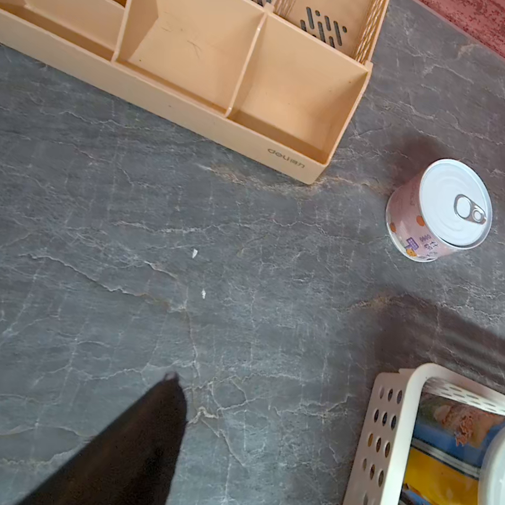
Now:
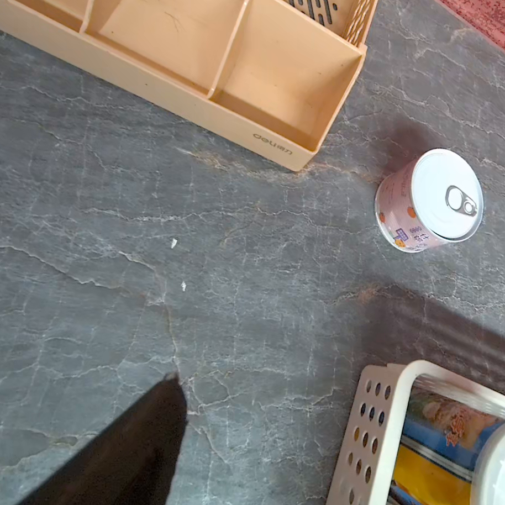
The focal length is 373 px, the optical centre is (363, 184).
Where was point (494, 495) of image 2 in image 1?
[500, 490]
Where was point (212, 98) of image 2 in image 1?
[229, 117]
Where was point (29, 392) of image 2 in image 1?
[62, 392]
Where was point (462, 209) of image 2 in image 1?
[471, 217]
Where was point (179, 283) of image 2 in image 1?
[199, 291]
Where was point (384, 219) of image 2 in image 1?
[395, 229]
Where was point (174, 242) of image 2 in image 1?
[195, 252]
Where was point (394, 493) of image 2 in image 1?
[406, 496]
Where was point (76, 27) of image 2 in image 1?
[108, 57]
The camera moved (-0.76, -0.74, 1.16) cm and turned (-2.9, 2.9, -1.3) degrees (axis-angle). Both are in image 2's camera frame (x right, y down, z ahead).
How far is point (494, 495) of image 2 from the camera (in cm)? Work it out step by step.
Same point in image 1: (500, 490)
Lens distortion: small, but non-square pixels can throw off triangulation
Depth ~ 16.4 cm
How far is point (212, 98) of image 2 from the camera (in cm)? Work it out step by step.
Same point in image 1: (229, 117)
Lens distortion: small, but non-square pixels can throw off triangulation
Depth ~ 26.9 cm
